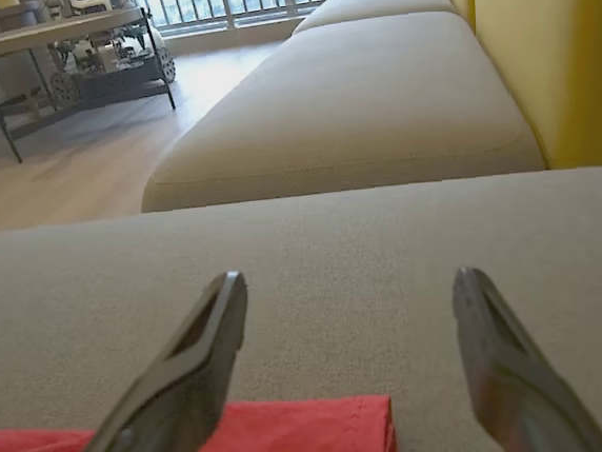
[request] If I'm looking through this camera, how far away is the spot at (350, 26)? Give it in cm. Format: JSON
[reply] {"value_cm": 147.1}
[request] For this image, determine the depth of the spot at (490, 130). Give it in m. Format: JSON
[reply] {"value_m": 0.659}
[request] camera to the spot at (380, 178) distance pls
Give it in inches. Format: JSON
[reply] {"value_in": 25.7}
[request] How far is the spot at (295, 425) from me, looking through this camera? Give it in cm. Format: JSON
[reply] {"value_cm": 22.6}
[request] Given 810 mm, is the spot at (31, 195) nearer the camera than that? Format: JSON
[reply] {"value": false}
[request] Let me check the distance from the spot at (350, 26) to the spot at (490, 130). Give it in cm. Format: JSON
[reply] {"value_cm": 92.8}
